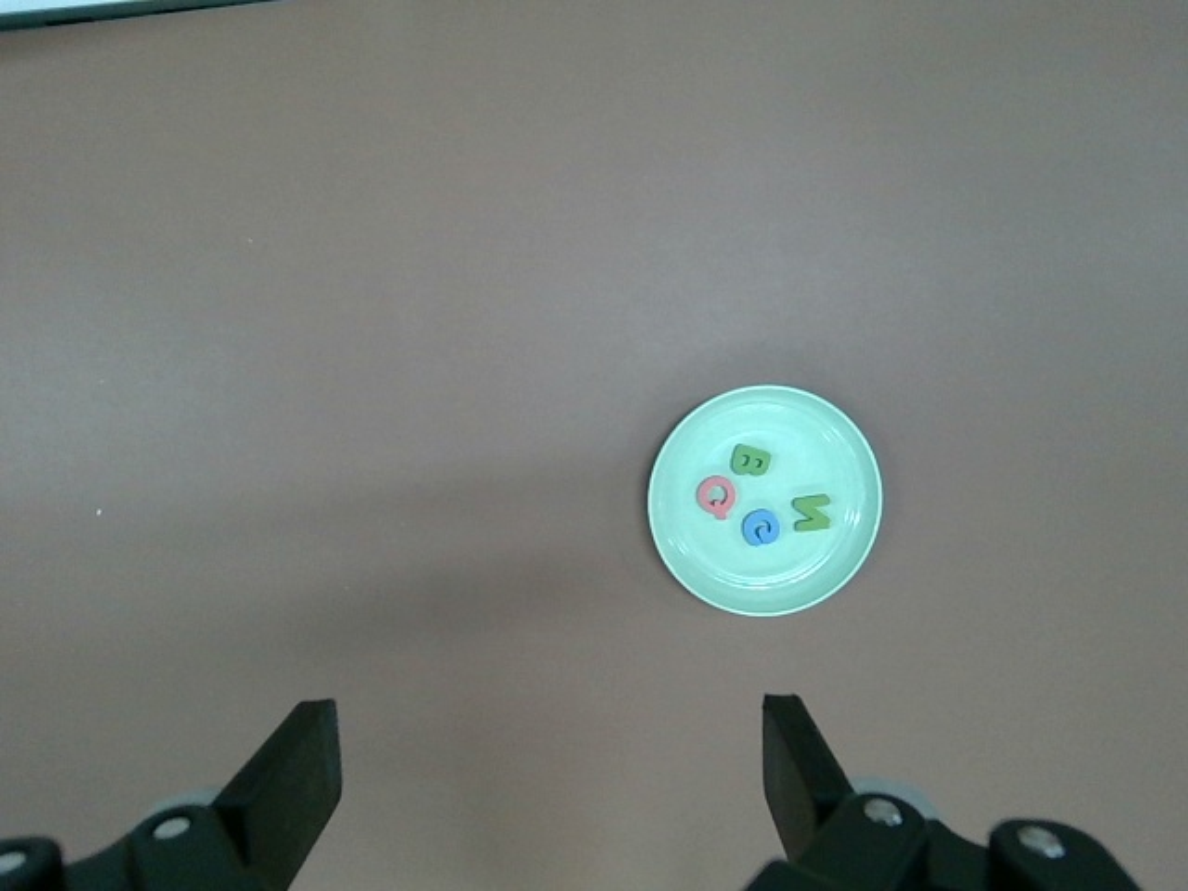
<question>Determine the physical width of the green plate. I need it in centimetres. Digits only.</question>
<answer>19.8</answer>
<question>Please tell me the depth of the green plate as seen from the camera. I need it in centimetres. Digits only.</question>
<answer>62.5</answer>
